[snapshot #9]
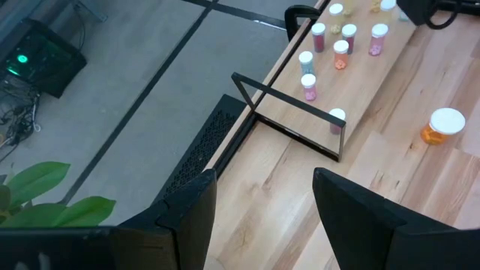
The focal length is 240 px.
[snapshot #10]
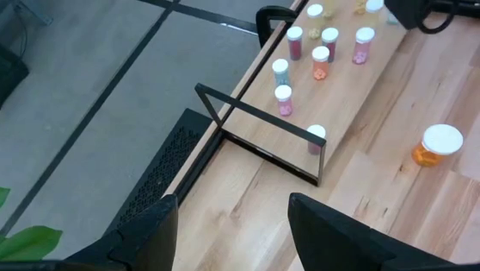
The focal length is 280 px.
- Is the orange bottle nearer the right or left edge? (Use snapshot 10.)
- right
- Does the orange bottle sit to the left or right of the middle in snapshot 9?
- right
